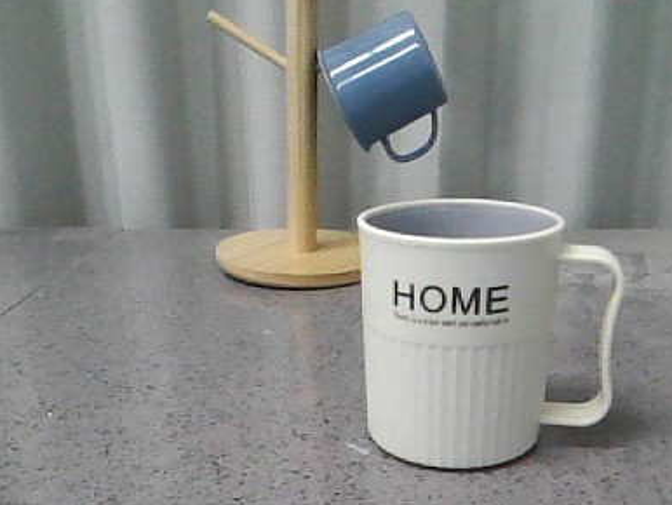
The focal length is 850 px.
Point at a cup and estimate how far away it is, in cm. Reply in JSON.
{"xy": [458, 269], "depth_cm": 31.3}
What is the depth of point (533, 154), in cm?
77.4
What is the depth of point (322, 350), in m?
0.479
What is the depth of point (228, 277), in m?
0.617
